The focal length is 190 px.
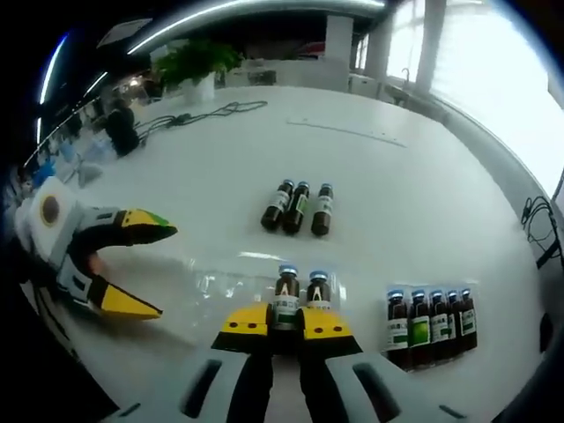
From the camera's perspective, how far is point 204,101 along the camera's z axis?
0.62 meters

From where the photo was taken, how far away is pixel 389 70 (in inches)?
76.71

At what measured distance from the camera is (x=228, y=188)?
23.2cm

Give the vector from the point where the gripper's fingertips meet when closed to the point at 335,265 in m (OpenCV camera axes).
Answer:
(0.030, -0.009, 0.035)

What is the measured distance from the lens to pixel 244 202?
0.21 m

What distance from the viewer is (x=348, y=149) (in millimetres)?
315

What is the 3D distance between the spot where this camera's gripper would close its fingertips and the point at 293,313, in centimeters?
3.3

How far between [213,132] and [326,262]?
367mm

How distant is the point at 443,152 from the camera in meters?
0.38

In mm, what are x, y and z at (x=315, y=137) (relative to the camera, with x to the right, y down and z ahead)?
(49, -150, 340)

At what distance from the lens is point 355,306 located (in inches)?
5.32

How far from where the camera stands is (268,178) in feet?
0.81

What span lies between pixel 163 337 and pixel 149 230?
9.3 centimetres

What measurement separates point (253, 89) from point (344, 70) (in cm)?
161.4

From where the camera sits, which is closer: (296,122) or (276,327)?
(276,327)

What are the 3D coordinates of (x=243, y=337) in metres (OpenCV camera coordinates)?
(-0.021, 0.055, 0.069)

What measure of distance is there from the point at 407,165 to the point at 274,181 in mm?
256

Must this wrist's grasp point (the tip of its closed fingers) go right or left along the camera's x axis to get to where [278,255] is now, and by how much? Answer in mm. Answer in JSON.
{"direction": "left", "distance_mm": 23}

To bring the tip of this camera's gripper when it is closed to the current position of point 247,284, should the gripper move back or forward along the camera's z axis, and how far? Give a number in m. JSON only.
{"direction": "forward", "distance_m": 0.020}

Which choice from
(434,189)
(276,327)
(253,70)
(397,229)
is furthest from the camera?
(253,70)

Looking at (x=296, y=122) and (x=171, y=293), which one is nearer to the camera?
(x=171, y=293)

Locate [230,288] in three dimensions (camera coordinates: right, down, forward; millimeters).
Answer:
(-51, 63, 143)

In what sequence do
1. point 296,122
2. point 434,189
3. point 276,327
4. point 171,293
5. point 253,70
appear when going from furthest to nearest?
point 253,70 > point 296,122 > point 434,189 > point 171,293 > point 276,327

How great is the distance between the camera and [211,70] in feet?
1.63

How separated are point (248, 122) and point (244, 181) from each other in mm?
245

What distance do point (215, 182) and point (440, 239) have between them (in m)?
0.31

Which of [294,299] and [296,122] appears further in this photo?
[296,122]
